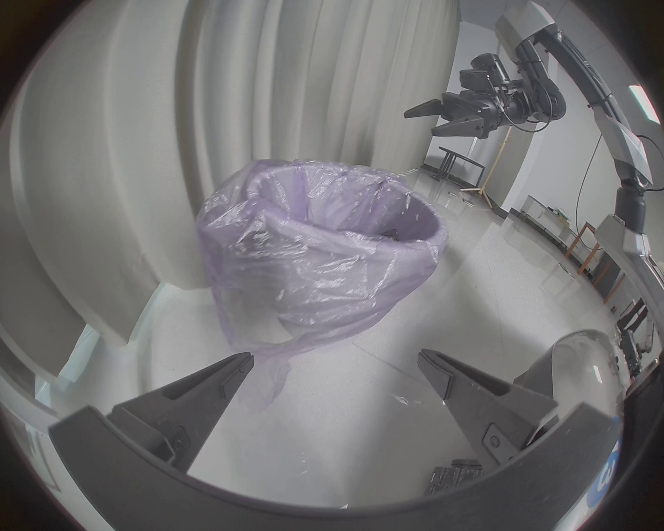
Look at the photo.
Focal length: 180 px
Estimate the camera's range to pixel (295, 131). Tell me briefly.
The depth of pixel (295, 131) is 31.2 centimeters.
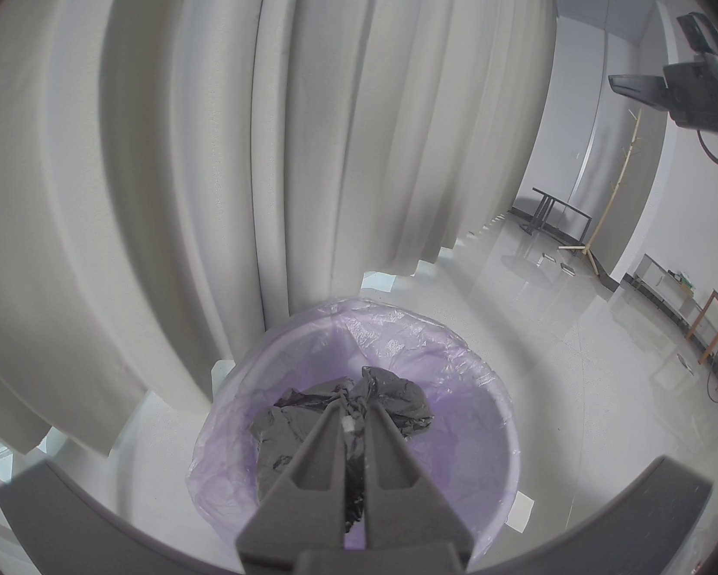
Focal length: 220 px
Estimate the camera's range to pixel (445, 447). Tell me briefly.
The depth of pixel (445, 447) is 19.0 centimeters.
